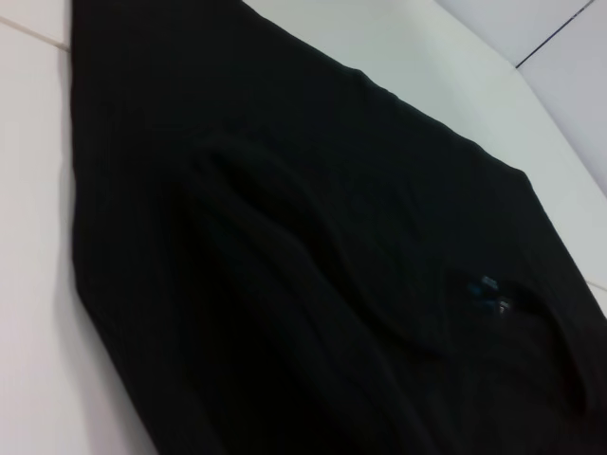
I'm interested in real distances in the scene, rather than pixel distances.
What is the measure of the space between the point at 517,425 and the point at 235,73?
0.27 meters

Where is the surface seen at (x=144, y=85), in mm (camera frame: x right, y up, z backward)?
(-75, 72, -287)

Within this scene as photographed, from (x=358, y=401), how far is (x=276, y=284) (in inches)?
2.36

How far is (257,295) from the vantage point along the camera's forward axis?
243 mm

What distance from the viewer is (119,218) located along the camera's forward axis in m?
0.23

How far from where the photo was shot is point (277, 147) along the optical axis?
0.34m

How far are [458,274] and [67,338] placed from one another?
28.0 centimetres

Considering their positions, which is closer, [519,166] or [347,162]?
[347,162]

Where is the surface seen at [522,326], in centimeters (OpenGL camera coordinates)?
(16.1, -6.8, -41.7)

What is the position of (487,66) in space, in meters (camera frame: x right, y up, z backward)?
(0.304, 0.262, -0.928)

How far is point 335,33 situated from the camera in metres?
0.54

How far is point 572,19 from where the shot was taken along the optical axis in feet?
3.40

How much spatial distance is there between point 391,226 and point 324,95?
11.8 centimetres

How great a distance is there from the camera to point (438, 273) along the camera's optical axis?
0.38 m

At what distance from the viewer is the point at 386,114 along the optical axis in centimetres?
48.5

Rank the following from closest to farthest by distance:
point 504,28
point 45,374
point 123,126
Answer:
1. point 45,374
2. point 123,126
3. point 504,28

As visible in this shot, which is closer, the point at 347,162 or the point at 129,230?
the point at 129,230

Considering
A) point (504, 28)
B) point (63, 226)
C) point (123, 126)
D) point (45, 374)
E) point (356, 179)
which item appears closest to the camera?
point (45, 374)

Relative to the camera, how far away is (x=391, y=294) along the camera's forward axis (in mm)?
325

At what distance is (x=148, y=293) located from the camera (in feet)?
0.71

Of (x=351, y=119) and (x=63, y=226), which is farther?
(x=351, y=119)

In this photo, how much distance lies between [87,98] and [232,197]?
0.08 metres
